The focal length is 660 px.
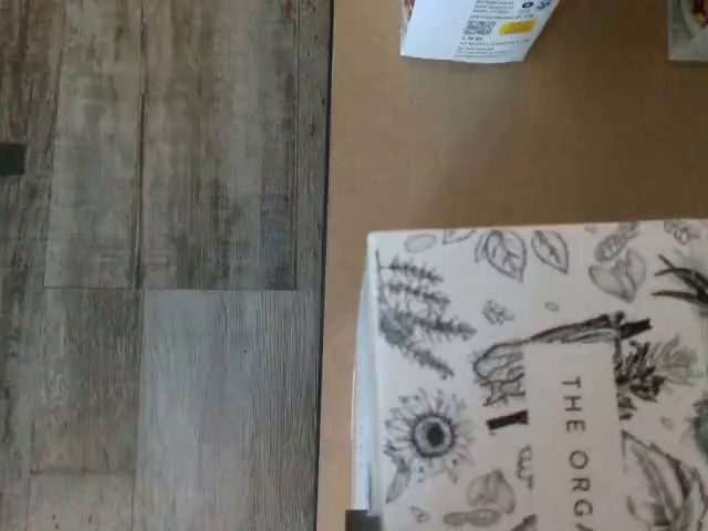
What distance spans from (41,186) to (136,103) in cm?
7.0

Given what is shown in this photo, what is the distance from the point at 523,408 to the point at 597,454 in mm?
13

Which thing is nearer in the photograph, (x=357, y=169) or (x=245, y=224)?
(x=357, y=169)

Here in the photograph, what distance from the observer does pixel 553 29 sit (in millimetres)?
317

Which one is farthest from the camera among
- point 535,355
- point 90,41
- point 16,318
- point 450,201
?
point 90,41

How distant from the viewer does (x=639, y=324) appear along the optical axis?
0.370 ft

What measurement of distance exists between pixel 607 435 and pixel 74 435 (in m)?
0.32

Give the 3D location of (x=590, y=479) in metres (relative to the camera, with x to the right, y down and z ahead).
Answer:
(0.036, 0.032, 0.107)

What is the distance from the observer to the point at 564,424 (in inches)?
4.30

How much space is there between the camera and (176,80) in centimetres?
38.5

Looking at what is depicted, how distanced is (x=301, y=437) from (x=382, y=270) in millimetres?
262

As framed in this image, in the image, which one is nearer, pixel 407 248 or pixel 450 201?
pixel 407 248

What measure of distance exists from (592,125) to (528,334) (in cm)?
22.9

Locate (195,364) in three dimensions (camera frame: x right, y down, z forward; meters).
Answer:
(-0.091, 0.047, 0.362)

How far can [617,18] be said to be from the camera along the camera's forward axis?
320 mm

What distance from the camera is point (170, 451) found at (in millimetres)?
355

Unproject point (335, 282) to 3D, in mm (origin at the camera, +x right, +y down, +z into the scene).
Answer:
(-12, 2, 299)

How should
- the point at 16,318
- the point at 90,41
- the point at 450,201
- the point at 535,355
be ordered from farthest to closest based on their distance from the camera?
the point at 90,41
the point at 16,318
the point at 450,201
the point at 535,355

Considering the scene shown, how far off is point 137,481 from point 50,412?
5.9 centimetres

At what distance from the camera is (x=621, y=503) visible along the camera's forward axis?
0.11 m

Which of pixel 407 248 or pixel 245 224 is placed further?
pixel 245 224

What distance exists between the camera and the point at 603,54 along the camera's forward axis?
1.039 ft

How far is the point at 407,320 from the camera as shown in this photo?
0.11m
